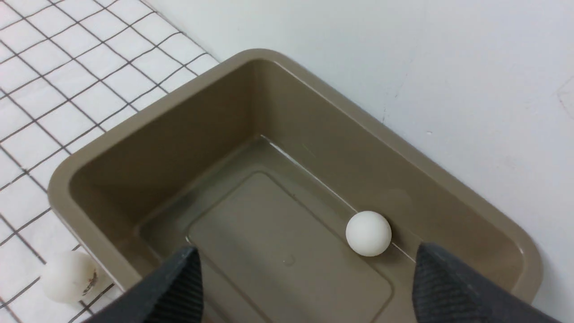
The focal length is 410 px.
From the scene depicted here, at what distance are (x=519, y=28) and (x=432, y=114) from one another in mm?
96

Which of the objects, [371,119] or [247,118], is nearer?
[371,119]

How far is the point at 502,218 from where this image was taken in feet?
1.07

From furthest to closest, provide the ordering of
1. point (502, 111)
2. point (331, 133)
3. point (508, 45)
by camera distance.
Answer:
1. point (331, 133)
2. point (502, 111)
3. point (508, 45)

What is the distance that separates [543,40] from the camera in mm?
235

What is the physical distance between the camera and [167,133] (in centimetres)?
35.3

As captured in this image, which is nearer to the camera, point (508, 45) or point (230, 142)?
point (508, 45)

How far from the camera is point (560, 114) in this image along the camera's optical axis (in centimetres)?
25.3

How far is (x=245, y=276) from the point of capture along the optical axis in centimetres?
36.9

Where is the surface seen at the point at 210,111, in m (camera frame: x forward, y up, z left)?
(0.379, 0.053, 0.080)

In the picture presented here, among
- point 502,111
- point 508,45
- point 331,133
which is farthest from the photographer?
point 331,133

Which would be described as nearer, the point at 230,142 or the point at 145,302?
the point at 145,302

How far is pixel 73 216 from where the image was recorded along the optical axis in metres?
0.28

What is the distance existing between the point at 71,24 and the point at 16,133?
171 millimetres

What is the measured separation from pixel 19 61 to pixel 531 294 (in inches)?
21.88

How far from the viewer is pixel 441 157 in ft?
1.13

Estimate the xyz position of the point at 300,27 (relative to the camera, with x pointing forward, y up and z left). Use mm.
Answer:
(372, 129, -4)

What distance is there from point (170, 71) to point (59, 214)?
0.824 ft

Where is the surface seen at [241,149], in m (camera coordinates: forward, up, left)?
(0.441, 0.022, 0.059)

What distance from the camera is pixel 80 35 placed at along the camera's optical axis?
0.50 m

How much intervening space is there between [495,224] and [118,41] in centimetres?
46.0

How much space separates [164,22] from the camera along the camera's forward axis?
529 mm
